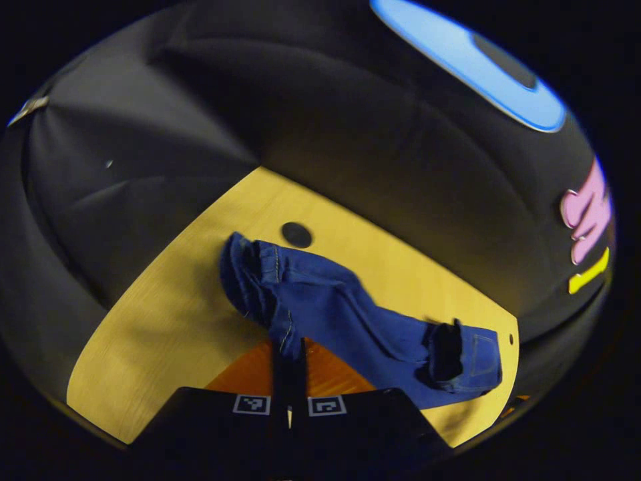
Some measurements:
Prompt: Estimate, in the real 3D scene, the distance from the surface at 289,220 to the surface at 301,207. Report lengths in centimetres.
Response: Around 4.7 centimetres

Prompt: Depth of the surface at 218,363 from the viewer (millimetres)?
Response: Around 157 millimetres

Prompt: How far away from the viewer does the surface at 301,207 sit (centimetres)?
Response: Around 37.1 centimetres

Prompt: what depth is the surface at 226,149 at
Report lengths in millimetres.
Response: Around 321 millimetres

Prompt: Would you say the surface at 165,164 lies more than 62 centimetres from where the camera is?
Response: No

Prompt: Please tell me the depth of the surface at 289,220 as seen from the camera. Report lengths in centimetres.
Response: Around 33.8 centimetres

